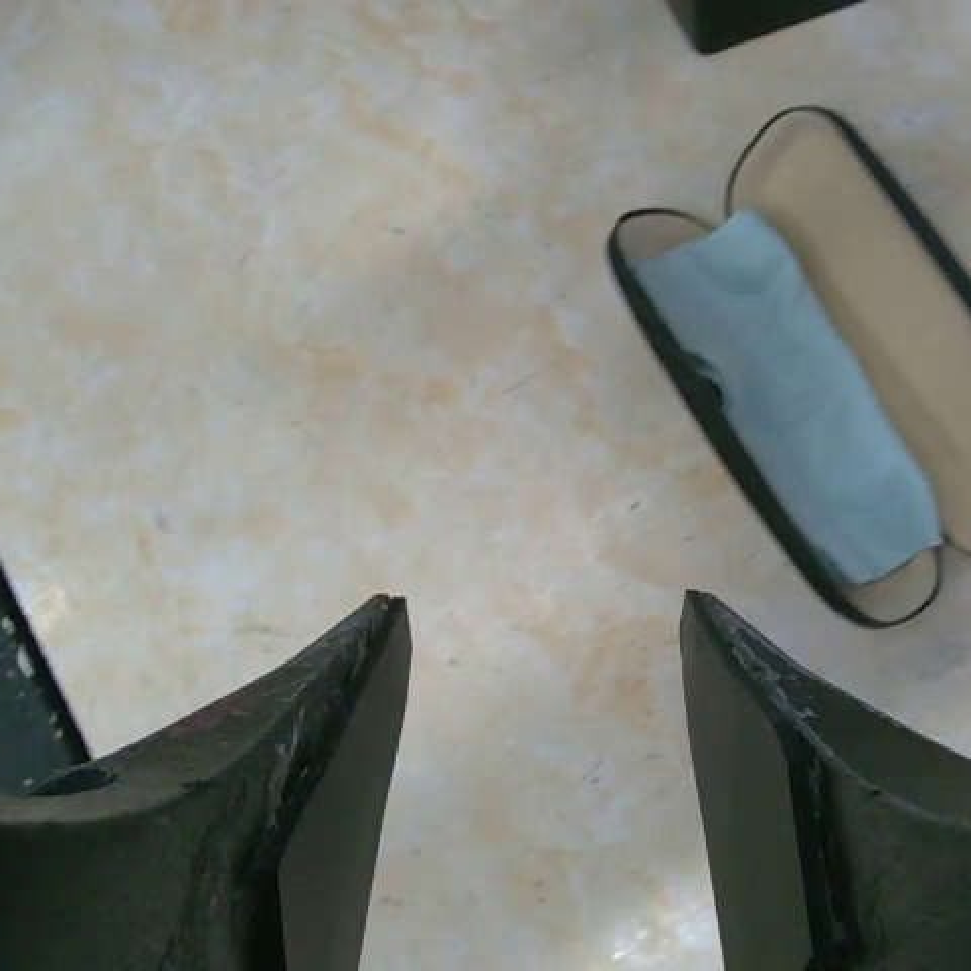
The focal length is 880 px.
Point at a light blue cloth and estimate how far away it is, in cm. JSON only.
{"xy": [729, 292], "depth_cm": 30.9}
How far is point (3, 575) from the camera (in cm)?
38.8
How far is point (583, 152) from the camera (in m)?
0.345
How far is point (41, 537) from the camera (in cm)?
38.4
